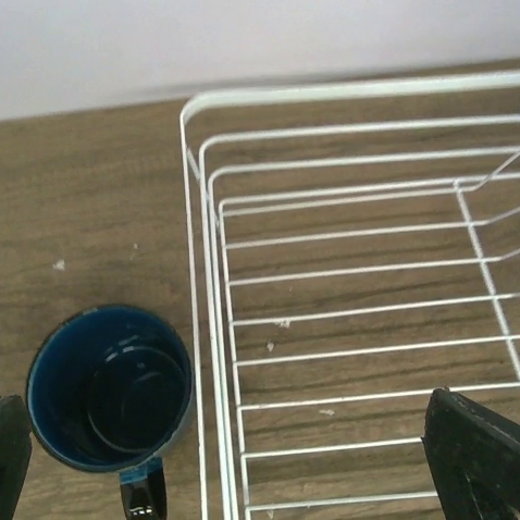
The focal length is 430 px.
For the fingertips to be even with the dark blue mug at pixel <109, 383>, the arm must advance 0.168m.
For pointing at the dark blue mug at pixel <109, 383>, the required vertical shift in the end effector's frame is down.
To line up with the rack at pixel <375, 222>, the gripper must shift right.
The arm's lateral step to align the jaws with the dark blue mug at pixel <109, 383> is 0.083m to the left.
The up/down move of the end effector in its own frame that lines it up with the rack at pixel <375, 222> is 0.046m down.
